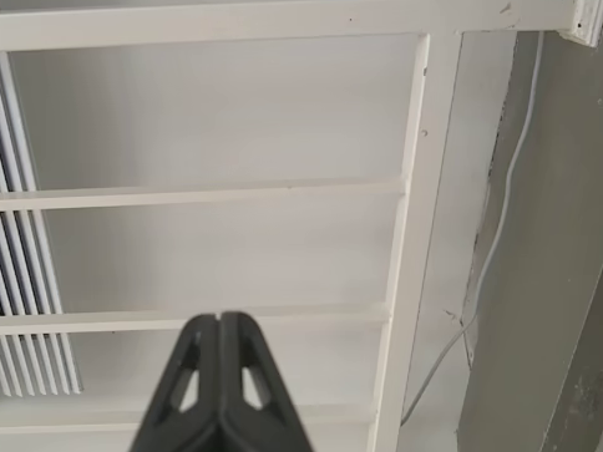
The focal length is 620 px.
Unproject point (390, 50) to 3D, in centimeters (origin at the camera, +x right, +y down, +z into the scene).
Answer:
(12.6, -25.4, 95.5)

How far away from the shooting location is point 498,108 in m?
0.98

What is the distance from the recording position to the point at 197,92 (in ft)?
3.10

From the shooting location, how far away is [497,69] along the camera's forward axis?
95.9cm

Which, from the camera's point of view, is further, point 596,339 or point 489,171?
point 489,171

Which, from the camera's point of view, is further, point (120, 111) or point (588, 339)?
point (120, 111)

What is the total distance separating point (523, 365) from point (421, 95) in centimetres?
40.6

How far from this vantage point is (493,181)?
3.270 ft

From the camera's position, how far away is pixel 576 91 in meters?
0.76

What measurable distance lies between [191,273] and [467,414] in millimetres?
534

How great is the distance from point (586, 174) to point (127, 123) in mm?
628

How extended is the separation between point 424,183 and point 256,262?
1.285 ft

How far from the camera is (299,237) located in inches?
42.15

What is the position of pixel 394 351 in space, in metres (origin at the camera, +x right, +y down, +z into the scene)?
(0.131, 0.182, 0.896)

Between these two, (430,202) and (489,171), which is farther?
(489,171)

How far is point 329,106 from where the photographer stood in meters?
0.98

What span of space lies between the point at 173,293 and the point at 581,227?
0.65m

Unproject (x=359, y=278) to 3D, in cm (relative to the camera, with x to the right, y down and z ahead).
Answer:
(10.0, 9.6, 111.7)

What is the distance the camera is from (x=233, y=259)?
42.23 inches

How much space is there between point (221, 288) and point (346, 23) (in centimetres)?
55.3

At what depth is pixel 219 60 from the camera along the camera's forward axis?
92.2 centimetres
